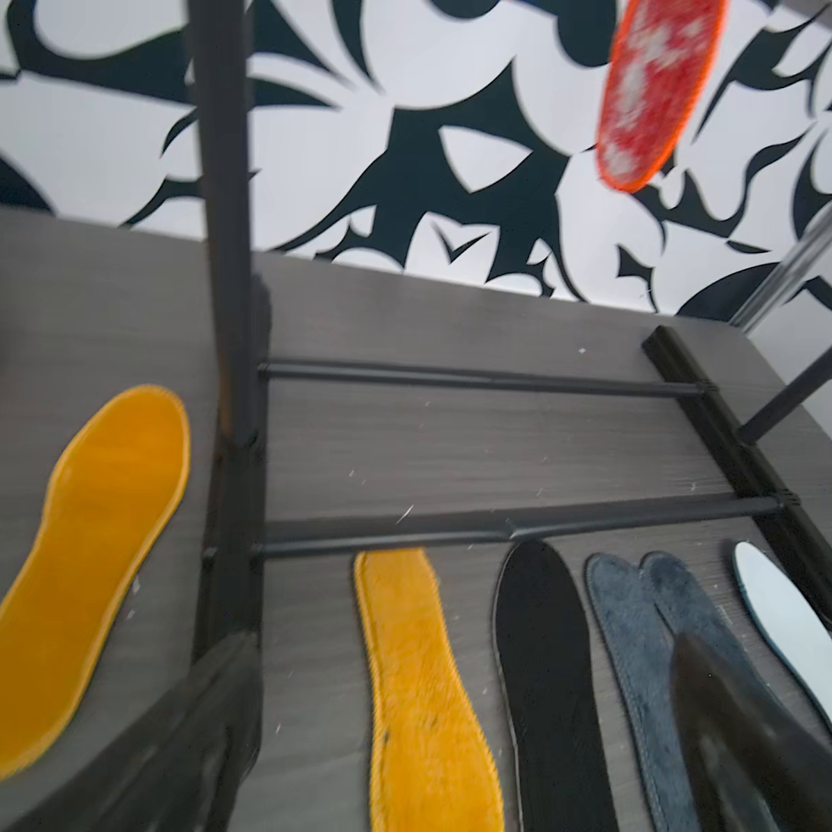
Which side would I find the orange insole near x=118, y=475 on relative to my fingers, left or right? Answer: Left.
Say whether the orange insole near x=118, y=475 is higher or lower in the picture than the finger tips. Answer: Higher.
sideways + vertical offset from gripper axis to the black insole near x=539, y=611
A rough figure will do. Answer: Right 7 centimeters, down 21 centimeters.
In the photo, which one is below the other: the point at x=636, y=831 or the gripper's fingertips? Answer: The point at x=636, y=831.
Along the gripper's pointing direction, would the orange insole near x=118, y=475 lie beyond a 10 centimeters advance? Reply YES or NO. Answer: YES.
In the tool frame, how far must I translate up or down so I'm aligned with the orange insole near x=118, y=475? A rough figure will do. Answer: Down 10 centimeters.
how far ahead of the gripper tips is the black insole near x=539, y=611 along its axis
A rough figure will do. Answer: 19 centimeters.
